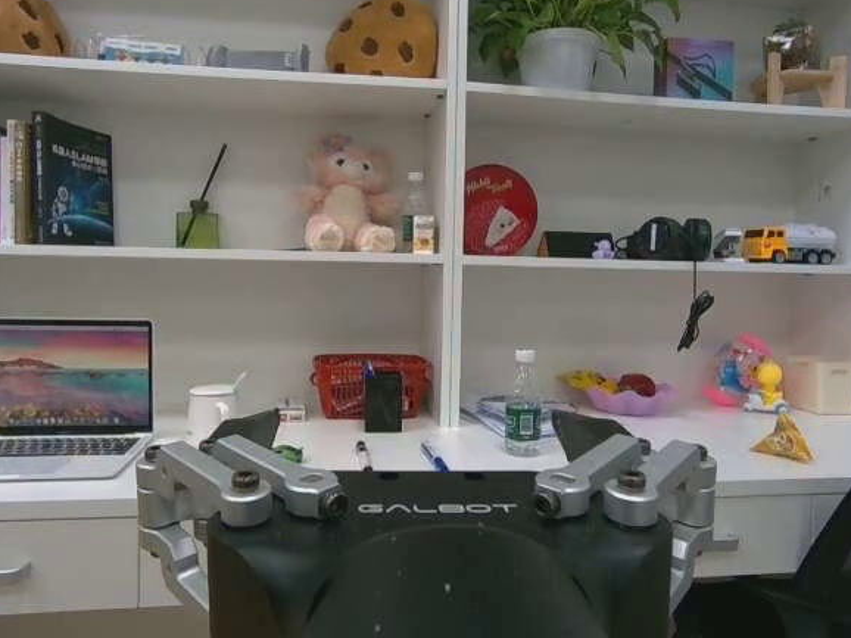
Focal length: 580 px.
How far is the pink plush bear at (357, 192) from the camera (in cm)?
125.7
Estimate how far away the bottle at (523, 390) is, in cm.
95.4
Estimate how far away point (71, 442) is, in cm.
95.0
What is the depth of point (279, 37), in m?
1.304
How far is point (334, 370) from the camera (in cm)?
116.9
